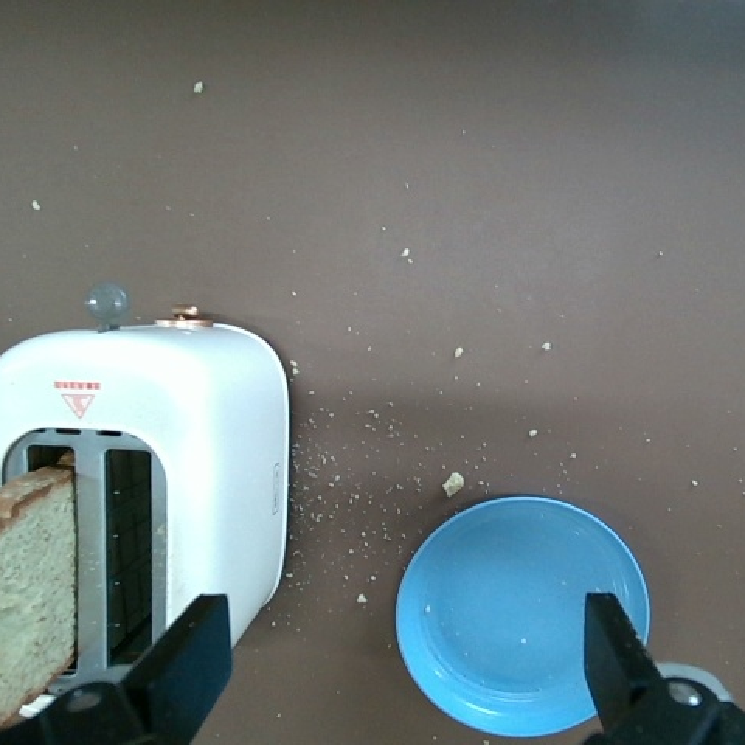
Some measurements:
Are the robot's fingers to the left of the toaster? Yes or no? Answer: No.
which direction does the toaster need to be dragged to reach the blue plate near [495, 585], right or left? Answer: Right.
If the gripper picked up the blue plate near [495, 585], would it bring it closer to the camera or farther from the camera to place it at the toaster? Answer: Closer.
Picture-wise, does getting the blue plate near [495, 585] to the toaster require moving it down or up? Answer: Up.
